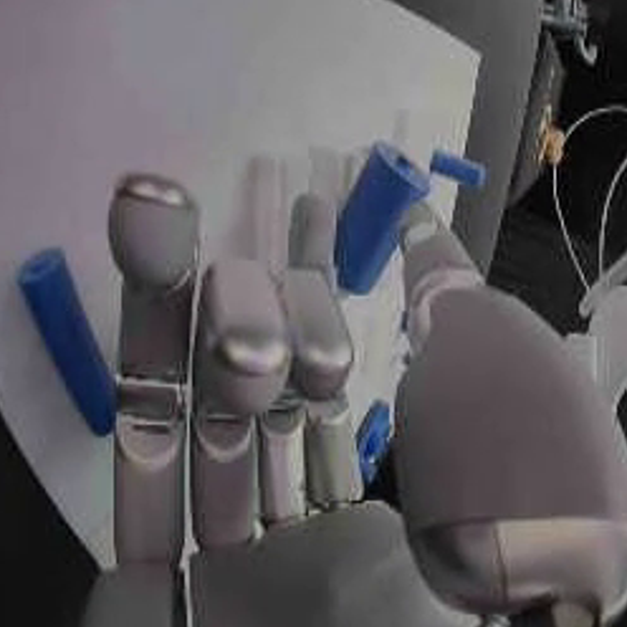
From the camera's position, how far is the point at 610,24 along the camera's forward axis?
25.86 inches

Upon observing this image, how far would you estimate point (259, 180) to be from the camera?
134 mm

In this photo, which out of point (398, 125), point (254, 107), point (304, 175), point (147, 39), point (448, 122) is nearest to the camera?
point (147, 39)

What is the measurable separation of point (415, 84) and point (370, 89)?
0.053 metres

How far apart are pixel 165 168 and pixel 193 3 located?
0.044 meters

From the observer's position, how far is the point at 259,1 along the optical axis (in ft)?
0.340

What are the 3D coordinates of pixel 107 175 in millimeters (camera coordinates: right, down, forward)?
(-63, -33, 90)

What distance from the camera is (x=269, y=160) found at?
0.134 metres

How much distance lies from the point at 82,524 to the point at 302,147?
16.0 centimetres

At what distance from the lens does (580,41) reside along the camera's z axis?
70.9cm

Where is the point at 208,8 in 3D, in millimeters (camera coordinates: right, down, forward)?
(-37, -79, 92)

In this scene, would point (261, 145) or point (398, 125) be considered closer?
point (261, 145)

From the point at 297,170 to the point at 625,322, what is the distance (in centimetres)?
32.5

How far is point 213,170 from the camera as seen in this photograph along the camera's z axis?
117 mm

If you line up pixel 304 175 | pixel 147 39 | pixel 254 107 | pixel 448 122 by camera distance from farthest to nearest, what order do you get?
1. pixel 448 122
2. pixel 304 175
3. pixel 254 107
4. pixel 147 39

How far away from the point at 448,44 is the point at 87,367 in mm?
270

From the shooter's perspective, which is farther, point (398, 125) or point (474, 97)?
point (474, 97)

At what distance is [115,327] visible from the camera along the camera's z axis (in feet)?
0.353

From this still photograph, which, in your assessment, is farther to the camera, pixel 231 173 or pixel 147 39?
pixel 231 173

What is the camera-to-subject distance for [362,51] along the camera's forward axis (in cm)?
15.0

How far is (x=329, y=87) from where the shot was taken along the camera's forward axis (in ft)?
0.471

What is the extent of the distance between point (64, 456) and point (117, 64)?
0.106 meters

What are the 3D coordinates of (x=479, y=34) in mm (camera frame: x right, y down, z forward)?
(149, -213, 252)
